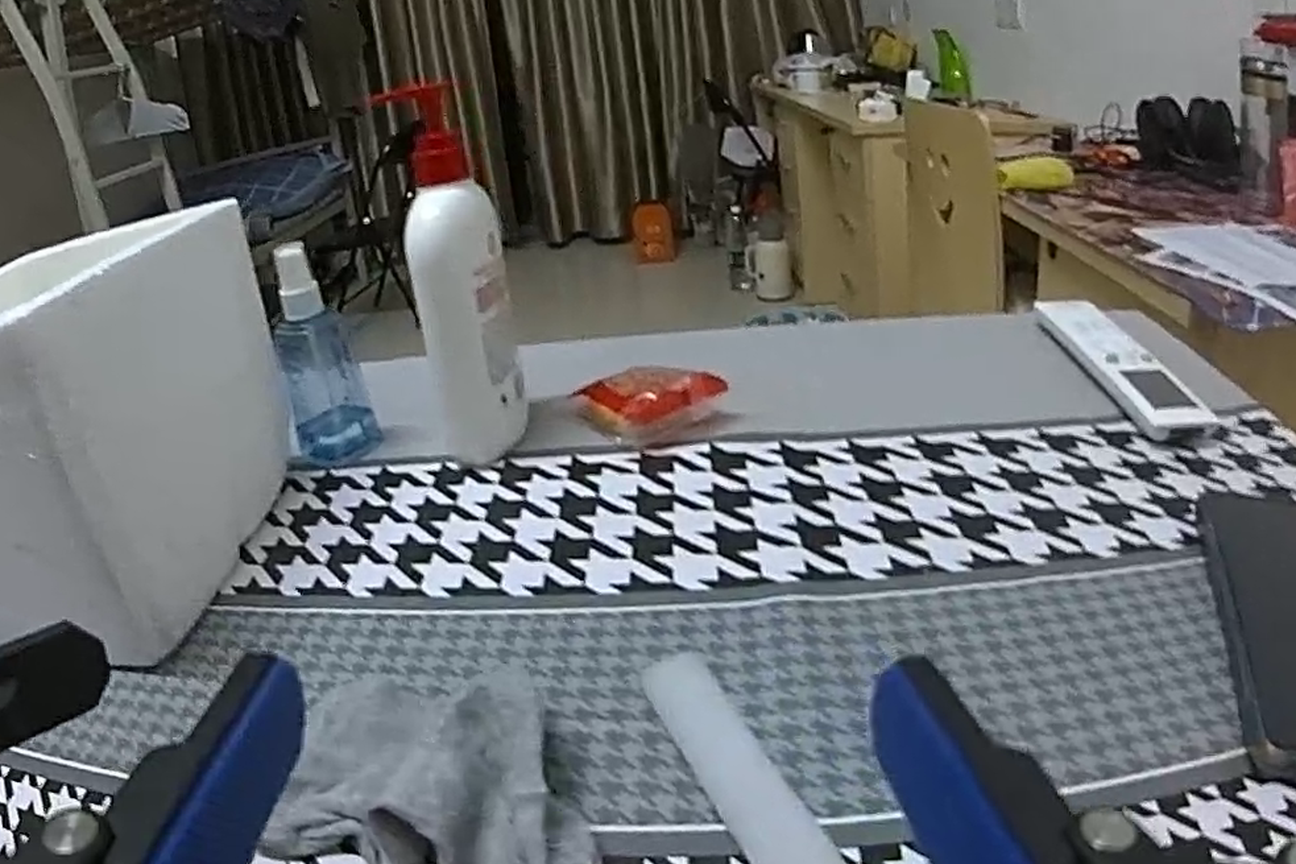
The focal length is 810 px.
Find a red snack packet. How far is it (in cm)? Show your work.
Position in the image: (650, 397)
Opposite edges: (587, 418), (719, 376)
Size in pixels = sqrt((719 - 587)^2 + (418 - 376)^2) = 139 px
Physical size ≈ 7.4 cm
Depth = focal length * physical size / size in pixels = 810 * 7.4 / 139 = 43.1 cm
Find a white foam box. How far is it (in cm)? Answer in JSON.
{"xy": [79, 408], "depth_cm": 25.7}
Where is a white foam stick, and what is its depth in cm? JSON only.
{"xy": [748, 784], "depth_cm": 21.2}
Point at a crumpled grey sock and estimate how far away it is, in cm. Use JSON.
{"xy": [437, 777], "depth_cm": 20.9}
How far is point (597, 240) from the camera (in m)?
3.770
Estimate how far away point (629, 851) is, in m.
0.207
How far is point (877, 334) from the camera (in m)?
0.512
